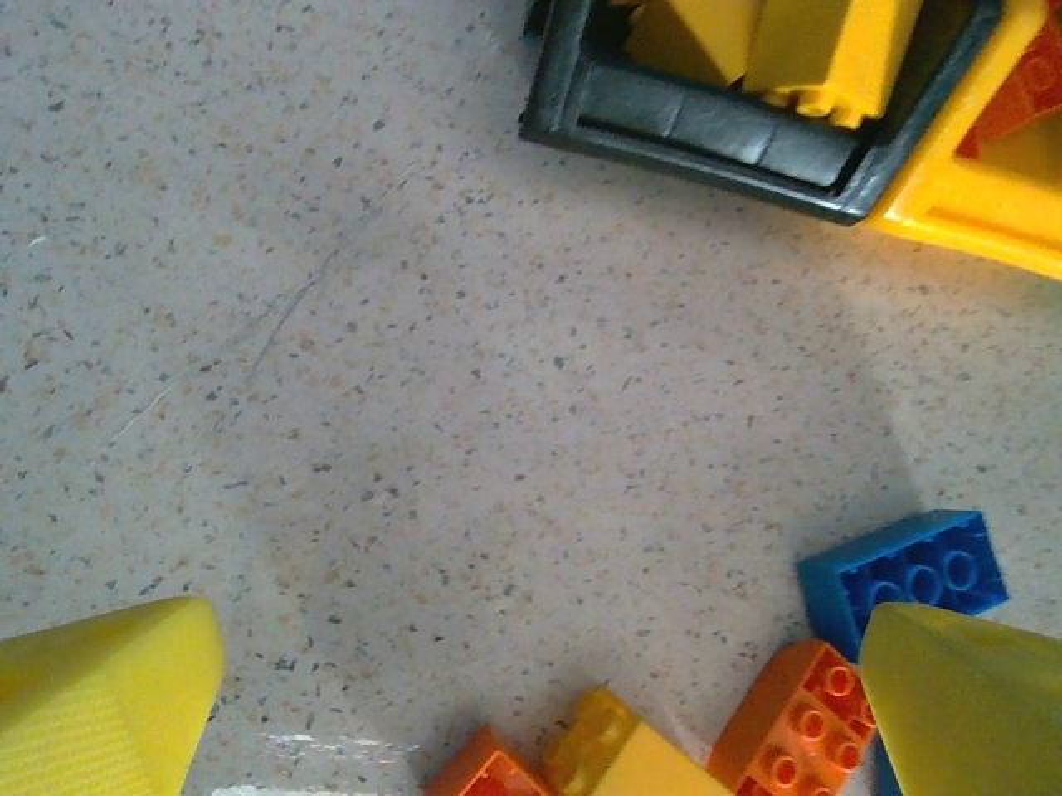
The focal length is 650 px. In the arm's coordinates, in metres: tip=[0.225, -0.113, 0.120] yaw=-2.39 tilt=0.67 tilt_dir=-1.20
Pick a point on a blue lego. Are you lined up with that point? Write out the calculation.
Blue lego: pixel (935, 559)
Going straight down, the gripper lands at: (439, 557)
Offset right in the picture ≈ 0.165 m
Offset up in the picture ≈ -0.002 m
Picture right, in the arm's axes = (cos(yaw), sin(yaw)) = (cos(-2.39), sin(-2.39)) = (-0.731, -0.683)
Picture up, in the arm's axes = (-sin(yaw), cos(yaw)) = (0.683, -0.731)
Move = offset right × picture right + offset up × picture up = 0.165 × (-0.731, -0.683) + (-0.002) × (0.683, -0.731) = (-0.122, -0.111) m
Goal = tip + move = (0.225, -0.113) + (-0.122, -0.111) = (0.103, -0.224) m
Length of the move = √((-0.122)² + (-0.111)²) = 0.165 m
Lined up (within 0.02 m)? 0.165 ≥ 0.02, so no
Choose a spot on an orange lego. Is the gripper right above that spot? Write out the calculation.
Orange lego: pixel (802, 728)
Going straight down, the gripper lands at: (439, 557)
Offset right in the picture ≈ 0.110 m
Offset up in the picture ≈ -0.052 m
Picture right, in the arm's axes = (cos(yaw), sin(yaw)) = (cos(-2.39), sin(-2.39)) = (-0.731, -0.683)
Picture up, in the arm's axes = (-sin(yaw), cos(yaw)) = (0.683, -0.731)
Move = offset right × picture right + offset up × picture up = 0.110 × (-0.731, -0.683) + (-0.052) × (0.683, -0.731) = (-0.116, -0.037) m
Goal = tip + move = (0.225, -0.113) + (-0.116, -0.037) = (0.109, -0.150) m
Length of the move = √((-0.116)² + (-0.037)²) = 0.122 m
Lined up (within 0.02 m)? 0.122 ≥ 0.02, so no
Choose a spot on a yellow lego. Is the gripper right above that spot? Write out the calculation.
Yellow lego: pixel (827, 57)
Going straight down, the gripper lands at: (439, 557)
Offset right in the picture ≈ 0.098 m
Offset up in the picture ≈ 0.143 m
Picture right, in the arm's axes = (cos(yaw), sin(yaw)) = (cos(-2.39), sin(-2.39)) = (-0.731, -0.683)
Picture up, in the arm's axes = (-sin(yaw), cos(yaw)) = (0.683, -0.731)
Move = offset right × picture right + offset up × picture up = 0.098 × (-0.731, -0.683) + 0.143 × (0.683, -0.731) = (0.026, -0.171) m
Goal = tip + move = (0.225, -0.113) + (0.026, -0.171) = (0.251, -0.284) m
Length of the move = √(0.026² + (-0.171)²) = 0.173 m
Lined up (within 0.02 m)? 0.173 ≥ 0.02, so no
